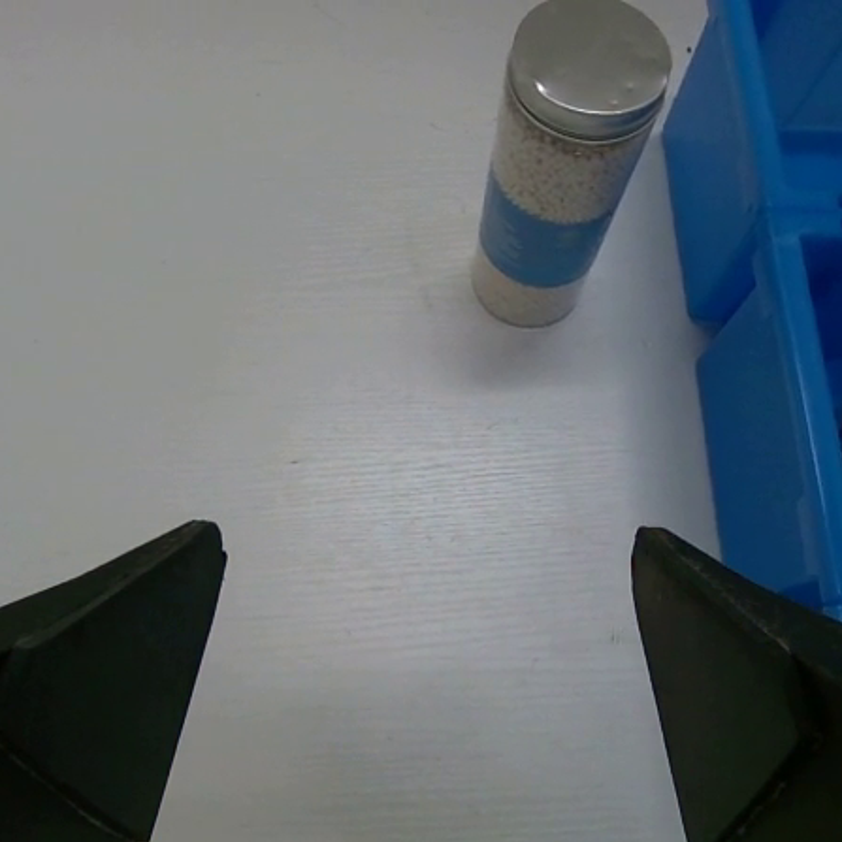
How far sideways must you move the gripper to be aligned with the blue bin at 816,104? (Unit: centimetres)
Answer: 21 cm to the right.
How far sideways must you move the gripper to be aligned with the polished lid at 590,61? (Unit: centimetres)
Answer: 5 cm to the right.
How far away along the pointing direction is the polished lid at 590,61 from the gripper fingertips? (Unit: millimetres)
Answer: 189 mm.
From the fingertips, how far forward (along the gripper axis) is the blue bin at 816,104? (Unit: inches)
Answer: 13 in.
